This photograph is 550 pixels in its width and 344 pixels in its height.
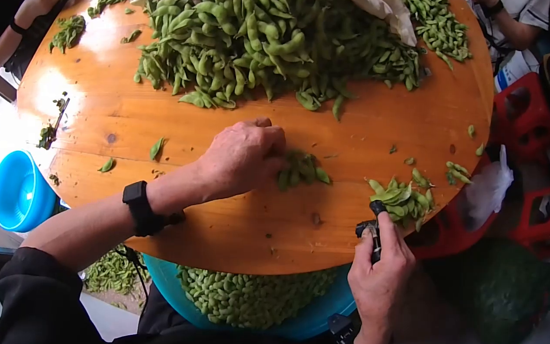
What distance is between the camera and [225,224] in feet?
1.131

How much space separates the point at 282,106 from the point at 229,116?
0.080 meters

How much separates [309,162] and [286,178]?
37 millimetres

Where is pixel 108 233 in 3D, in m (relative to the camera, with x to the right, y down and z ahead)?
(-0.165, 0.068, 0.228)

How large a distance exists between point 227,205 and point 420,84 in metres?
0.395

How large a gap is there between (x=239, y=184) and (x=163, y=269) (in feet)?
0.830

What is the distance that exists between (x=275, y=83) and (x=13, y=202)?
4.620 feet

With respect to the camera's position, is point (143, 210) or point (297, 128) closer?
point (143, 210)

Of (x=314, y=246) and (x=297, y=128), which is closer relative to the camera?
(x=314, y=246)

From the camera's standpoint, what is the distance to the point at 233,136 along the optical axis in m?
0.291

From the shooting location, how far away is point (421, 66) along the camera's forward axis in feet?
1.400

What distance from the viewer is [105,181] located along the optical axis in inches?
13.48

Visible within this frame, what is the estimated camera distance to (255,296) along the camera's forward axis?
0.412m

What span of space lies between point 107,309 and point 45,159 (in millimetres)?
896

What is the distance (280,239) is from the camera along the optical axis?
13.54 inches

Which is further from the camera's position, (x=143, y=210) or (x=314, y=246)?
(x=314, y=246)

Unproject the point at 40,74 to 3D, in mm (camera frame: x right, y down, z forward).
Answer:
(-505, -201, 381)

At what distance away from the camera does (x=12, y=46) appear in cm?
41.2

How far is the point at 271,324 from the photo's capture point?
1.312 ft

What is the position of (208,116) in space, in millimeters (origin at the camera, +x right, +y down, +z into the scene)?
(-98, -82, 379)

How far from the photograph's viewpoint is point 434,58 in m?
0.441
